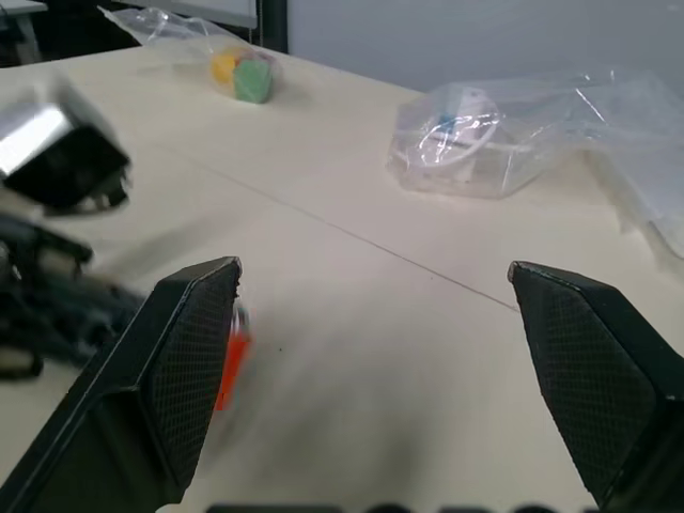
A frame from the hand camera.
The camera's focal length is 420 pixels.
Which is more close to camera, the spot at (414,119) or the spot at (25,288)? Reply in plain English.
The spot at (25,288).
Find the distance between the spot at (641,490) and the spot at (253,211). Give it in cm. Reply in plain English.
Around 32.5 centimetres.
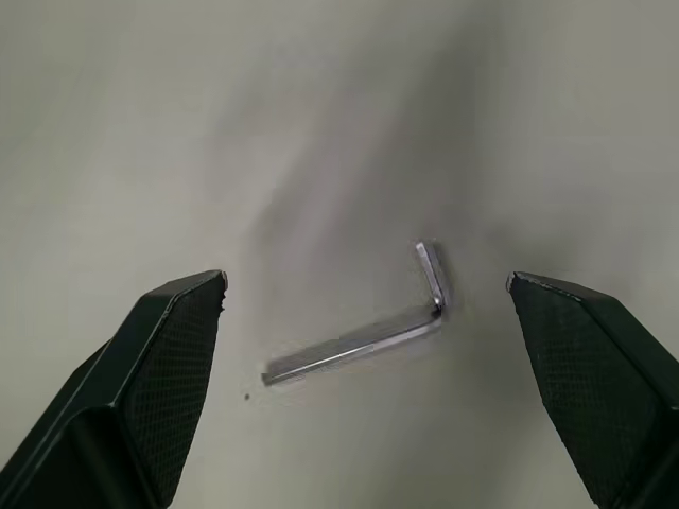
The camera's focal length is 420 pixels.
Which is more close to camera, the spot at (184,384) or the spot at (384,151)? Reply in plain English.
The spot at (184,384).
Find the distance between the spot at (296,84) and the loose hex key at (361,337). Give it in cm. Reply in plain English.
Around 9.6 centimetres.
